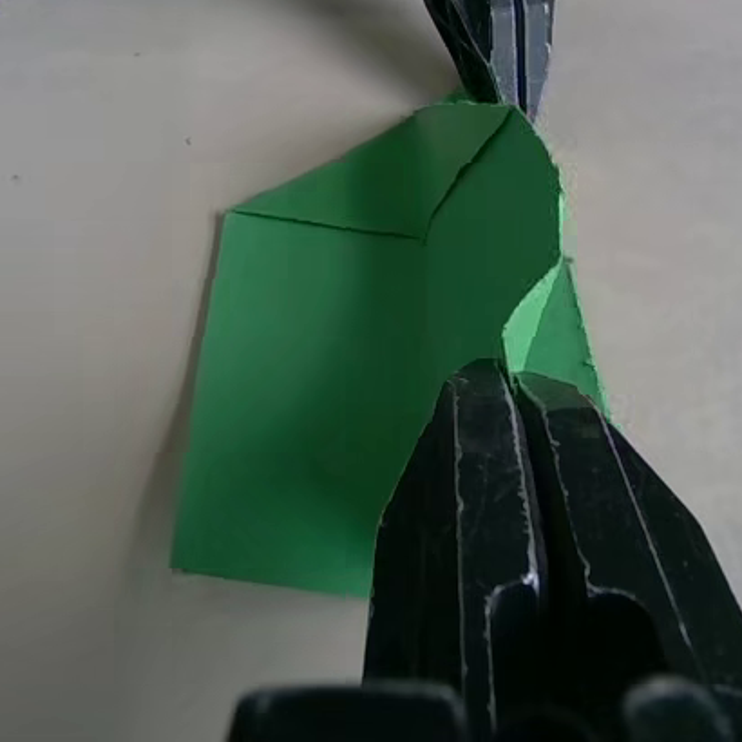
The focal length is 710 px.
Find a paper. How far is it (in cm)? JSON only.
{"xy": [402, 263], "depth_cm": 14.9}
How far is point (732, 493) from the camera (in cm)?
13.0
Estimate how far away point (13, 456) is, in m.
0.111
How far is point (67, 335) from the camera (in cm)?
12.6
